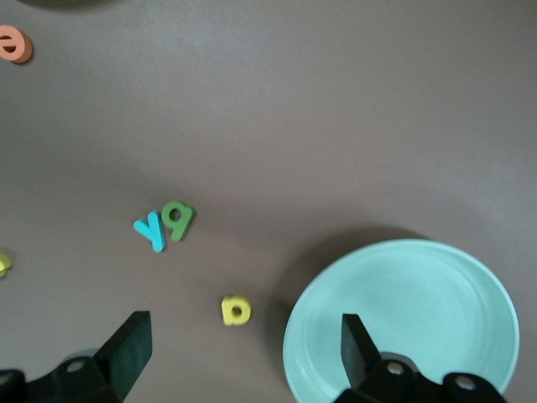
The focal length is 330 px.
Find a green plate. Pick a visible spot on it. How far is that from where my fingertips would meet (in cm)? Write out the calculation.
Where the fingertips would meet: at (249, 321), depth ~ 16.4 cm
Green plate: at (430, 304), depth ~ 28.6 cm
Forward = object depth - fingertip depth = 28.6 - 16.4 = 12.2 cm
Right of the fingertips ~ 15.2 cm
Down from the fingertips ~ 3.0 cm
Distance = sqrt(forward**2 + right**2 + down**2) = sqrt(12.2**2 + 15.2**2 + 3.0**2) = 19.7 cm
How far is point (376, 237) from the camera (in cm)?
28.2
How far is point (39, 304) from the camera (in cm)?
30.6
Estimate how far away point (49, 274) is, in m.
0.300
